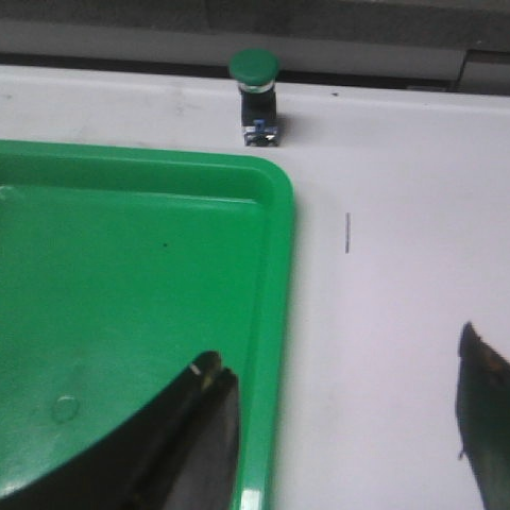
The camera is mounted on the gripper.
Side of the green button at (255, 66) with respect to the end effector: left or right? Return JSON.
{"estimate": "left"}
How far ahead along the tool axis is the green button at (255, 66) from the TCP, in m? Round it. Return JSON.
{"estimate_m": 0.32}
